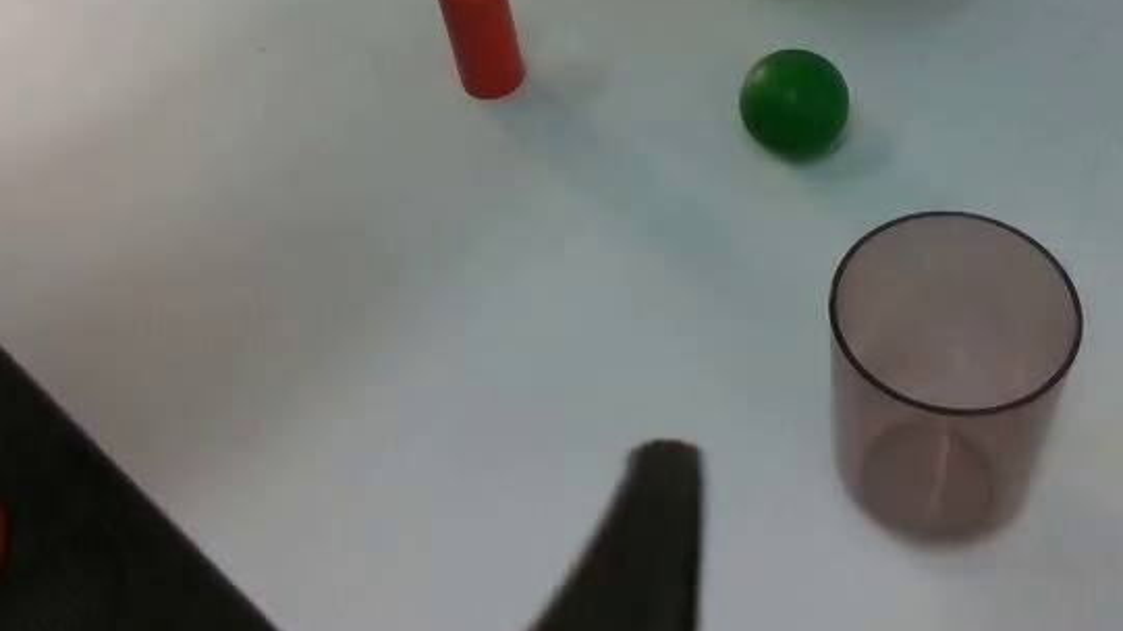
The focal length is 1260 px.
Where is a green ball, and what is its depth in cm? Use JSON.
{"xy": [796, 92], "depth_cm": 49.8}
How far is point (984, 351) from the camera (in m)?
0.401
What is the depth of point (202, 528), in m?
0.434
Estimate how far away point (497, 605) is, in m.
0.409
